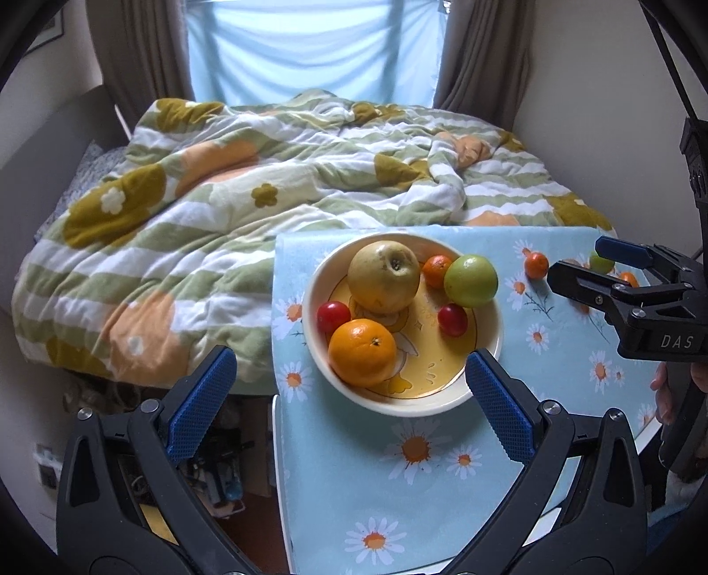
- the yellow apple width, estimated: 2.8 inches.
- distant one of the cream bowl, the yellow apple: The yellow apple.
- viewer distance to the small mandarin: 11.2 inches.
